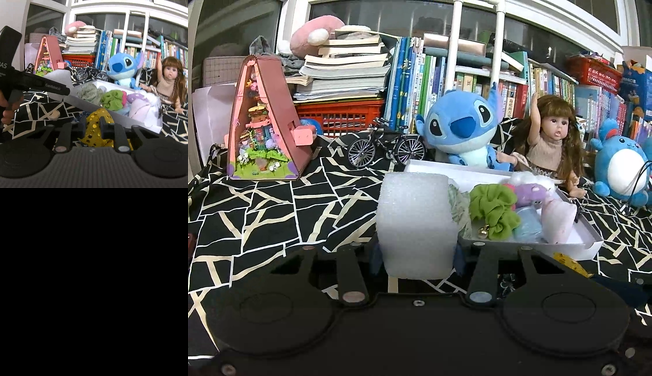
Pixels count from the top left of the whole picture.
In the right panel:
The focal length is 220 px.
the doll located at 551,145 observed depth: 44.0 cm
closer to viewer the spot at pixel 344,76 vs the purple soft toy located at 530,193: the purple soft toy located at 530,193
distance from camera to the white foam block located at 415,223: 11.8 cm
